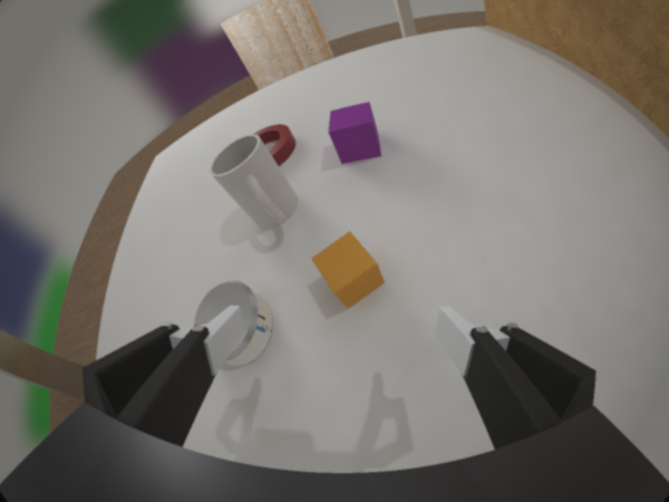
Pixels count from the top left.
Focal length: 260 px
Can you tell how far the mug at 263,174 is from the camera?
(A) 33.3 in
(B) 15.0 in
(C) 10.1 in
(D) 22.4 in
(C) 10.1 in
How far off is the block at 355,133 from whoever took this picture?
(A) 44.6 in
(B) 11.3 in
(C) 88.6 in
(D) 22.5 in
(B) 11.3 in
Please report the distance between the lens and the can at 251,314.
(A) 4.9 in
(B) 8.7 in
(B) 8.7 in
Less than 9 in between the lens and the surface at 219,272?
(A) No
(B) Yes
(A) No
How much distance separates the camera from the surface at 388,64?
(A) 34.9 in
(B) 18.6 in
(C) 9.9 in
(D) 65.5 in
(B) 18.6 in
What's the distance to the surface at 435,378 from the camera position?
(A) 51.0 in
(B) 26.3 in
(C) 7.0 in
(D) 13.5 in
(C) 7.0 in
